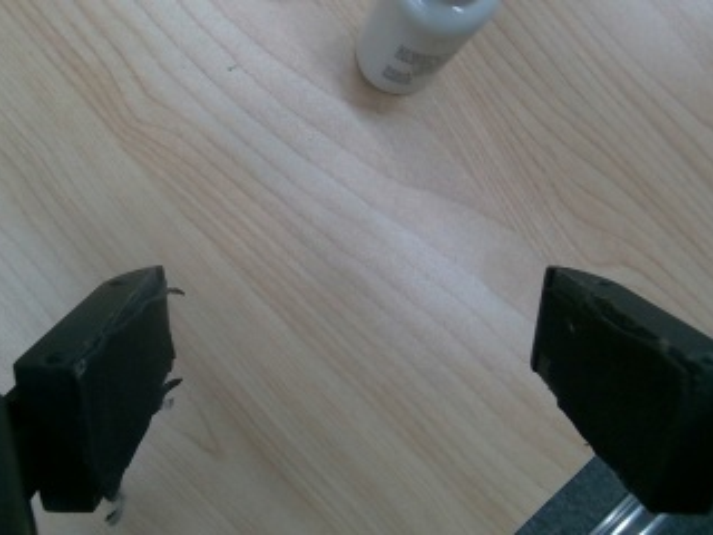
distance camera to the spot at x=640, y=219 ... 0.195 meters
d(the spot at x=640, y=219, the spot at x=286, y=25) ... 0.151 meters
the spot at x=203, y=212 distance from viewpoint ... 0.164 meters
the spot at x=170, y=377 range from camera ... 0.164 meters
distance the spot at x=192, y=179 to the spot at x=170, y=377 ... 0.070 meters
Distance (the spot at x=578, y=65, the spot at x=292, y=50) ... 0.106 meters
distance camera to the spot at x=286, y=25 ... 0.167 meters
